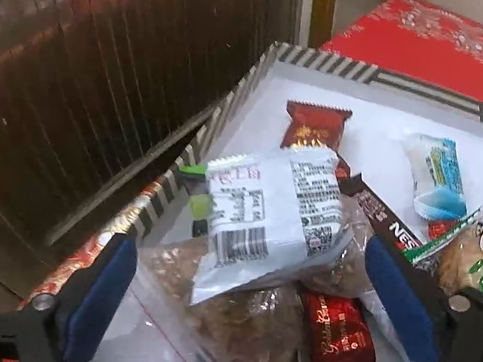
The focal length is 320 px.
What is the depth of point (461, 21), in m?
0.515
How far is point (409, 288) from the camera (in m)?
0.077
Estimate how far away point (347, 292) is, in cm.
13.2
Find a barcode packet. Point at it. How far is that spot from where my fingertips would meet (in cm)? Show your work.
Where the fingertips would meet: pixel (248, 231), depth ~ 13.1 cm
Barcode packet: pixel (275, 218), depth ~ 11.1 cm
Forward = object depth - fingertip depth = 11.1 - 13.1 = -2.0 cm
Right of the fingertips ~ 1.0 cm
Down from the fingertips ~ -1.0 cm
Total distance = sqrt(forward**2 + right**2 + down**2) = sqrt((-2.0)**2 + 1.0**2 + (-1.0)**2) = 2.4 cm
